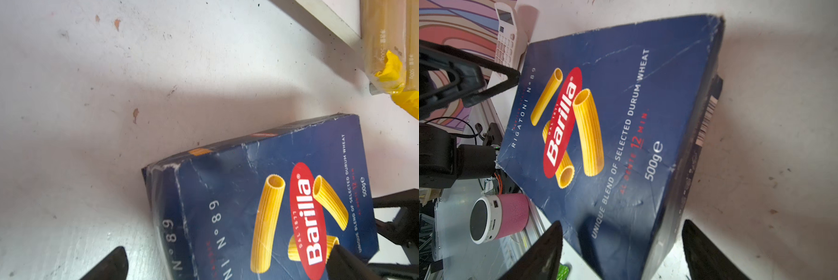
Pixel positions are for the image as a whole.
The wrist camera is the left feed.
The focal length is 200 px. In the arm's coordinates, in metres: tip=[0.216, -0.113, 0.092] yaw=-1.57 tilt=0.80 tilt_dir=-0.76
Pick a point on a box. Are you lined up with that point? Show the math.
Box: at (247, 217)
Going straight down, the gripper lands at: (207, 248)
Gap right in the image ≈ 0.028 m
Gap up in the image ≈ 0.011 m
Image right, in the arm's axes = (cos(yaw), sin(yaw)) = (cos(-1.57), sin(-1.57)) = (0.001, -1.000)
Image up, in the arm's axes = (-sin(yaw), cos(yaw)) = (1.000, 0.001)
Move = gap right × image right + gap up × image up = 0.028 × (0.001, -1.000) + 0.011 × (1.000, 0.001) = (0.011, -0.028) m
Target = tip + move = (0.216, -0.113) + (0.011, -0.028) = (0.227, -0.141) m
Length of the move = √(0.011² + (-0.028)²) = 0.030 m
Lined up (within 0.02 m)? 0.030 ≥ 0.02, so no
